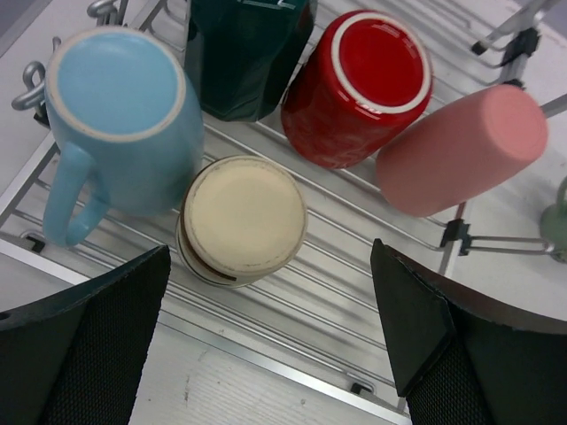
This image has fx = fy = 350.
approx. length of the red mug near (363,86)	0.11 m
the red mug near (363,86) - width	0.08 m
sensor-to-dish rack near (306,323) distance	0.30 m
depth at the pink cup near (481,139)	0.21 m
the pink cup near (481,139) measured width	0.06 m
